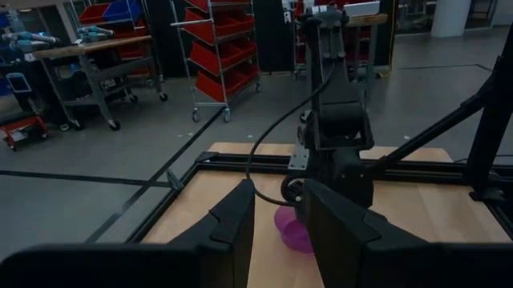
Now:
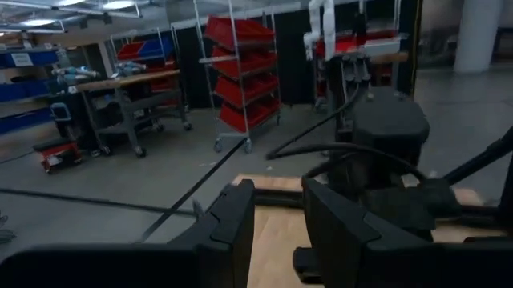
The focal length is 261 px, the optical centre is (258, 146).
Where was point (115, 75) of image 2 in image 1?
[79, 41]
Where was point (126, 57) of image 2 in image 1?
[89, 20]
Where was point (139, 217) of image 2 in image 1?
[117, 190]
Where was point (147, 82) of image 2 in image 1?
[115, 49]
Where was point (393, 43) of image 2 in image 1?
[373, 3]
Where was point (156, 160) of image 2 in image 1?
[132, 132]
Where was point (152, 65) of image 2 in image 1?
[120, 30]
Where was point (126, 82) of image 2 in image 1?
[91, 49]
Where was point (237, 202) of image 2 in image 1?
on the gripper
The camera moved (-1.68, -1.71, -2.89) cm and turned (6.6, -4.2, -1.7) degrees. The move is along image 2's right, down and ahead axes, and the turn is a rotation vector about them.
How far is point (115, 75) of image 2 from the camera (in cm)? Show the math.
In image 1: (79, 41)
Lens distortion: small
Corrected for the turn = (79, 41) rotated by (-6.6, 4.2, 1.7) degrees = (114, 74)
Disparity in x = 114 - 115 = -1 px, too small to triangulate
Estimated depth ≈ 401.2 cm
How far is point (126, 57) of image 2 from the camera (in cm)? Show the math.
In image 1: (89, 20)
Lens distortion: small
Corrected for the turn = (89, 20) rotated by (-6.6, 4.2, 1.7) degrees = (125, 55)
Disparity in y = 55 - 57 = -2 px, too small to triangulate
Estimated depth ≈ 498.6 cm
